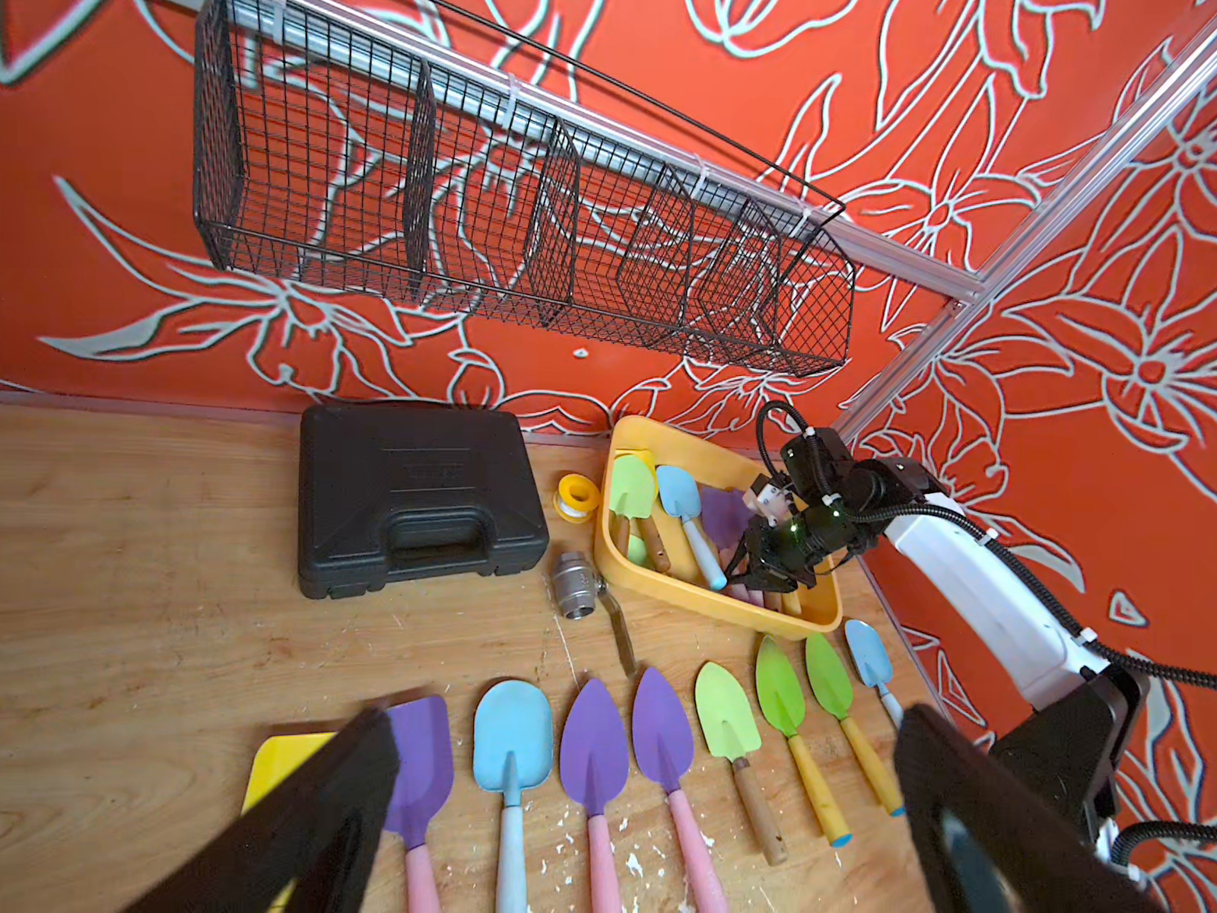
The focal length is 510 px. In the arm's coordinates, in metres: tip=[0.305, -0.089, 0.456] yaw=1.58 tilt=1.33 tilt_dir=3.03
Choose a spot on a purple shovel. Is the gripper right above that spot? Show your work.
Purple shovel: at (417, 720)
Going straight down, the gripper lands: below the image
Error right in the image ≈ -0.024 m
Error up in the image ≈ 0.140 m
Image right, in the arm's axes = (cos(yaw), sin(yaw)) = (cos(1.58), sin(1.58)) = (-0.009, 1.000)
Image up, in the arm's axes = (-sin(yaw), cos(yaw)) = (-1.000, -0.009)
Move = error right * image right + error up * image up = -0.024 * (-0.009, 1.000) + 0.140 * (-1.000, -0.009) = (-0.140, -0.025) m
Goal = tip + move = (0.305, -0.089) + (-0.140, -0.025) = (0.165, -0.114) m
Length of the move = sqrt((-0.140)^2 + (-0.025)^2) = 0.142 m
Lined up (within 0.02 m)? 0.142 >= 0.02, so no
